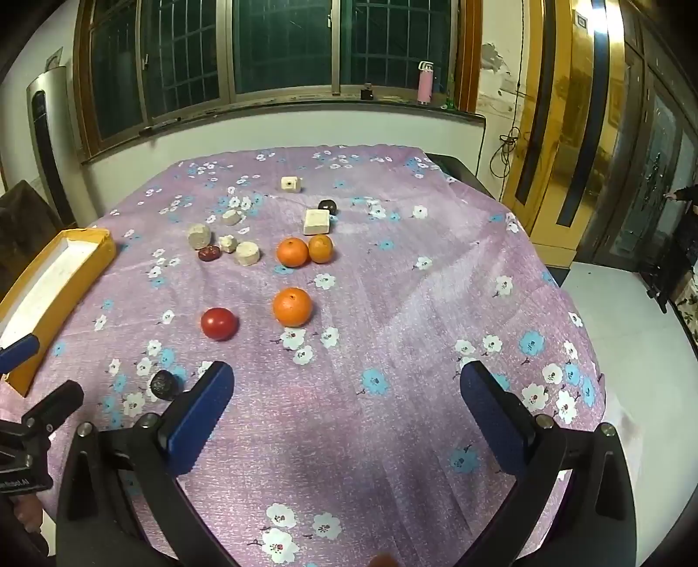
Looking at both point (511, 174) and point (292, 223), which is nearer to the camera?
point (292, 223)

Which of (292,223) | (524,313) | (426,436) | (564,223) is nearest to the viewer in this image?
(426,436)

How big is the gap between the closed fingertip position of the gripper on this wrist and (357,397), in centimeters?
7.6

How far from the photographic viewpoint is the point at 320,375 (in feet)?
0.67

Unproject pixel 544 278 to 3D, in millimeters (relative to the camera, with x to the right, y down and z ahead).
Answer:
(225, -10, 243)

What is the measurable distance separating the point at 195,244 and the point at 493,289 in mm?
376

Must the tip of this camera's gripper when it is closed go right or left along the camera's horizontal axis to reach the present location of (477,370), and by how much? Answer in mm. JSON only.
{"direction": "right", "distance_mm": 48}

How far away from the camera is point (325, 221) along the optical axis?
34.1 cm

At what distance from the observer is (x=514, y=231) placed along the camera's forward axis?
11.79 inches

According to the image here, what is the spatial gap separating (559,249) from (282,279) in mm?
1547

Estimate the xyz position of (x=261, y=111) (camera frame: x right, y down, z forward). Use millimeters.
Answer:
(-439, -916, 1127)

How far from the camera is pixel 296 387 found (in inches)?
7.68

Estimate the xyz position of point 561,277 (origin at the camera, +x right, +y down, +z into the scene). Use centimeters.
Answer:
(130.4, -5.9, 123.3)

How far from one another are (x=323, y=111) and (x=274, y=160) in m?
0.77

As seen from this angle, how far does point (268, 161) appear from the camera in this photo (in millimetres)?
612

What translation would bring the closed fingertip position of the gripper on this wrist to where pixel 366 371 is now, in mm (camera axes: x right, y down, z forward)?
(15, 31, 77)

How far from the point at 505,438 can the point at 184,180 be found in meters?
0.72

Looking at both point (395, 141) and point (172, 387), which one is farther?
point (395, 141)

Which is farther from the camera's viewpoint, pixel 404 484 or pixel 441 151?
pixel 441 151

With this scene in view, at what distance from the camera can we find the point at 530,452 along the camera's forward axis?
5.1cm

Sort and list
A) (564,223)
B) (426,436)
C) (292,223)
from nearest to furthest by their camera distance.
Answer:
1. (426,436)
2. (292,223)
3. (564,223)

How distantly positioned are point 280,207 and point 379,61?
1.36m

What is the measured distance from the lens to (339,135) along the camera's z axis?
1.22m

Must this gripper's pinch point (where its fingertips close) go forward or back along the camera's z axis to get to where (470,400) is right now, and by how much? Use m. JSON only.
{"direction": "back", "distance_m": 0.039}

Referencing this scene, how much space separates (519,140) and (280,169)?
1315mm

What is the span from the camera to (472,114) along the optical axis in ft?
3.43

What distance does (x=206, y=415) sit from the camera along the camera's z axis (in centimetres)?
7.6
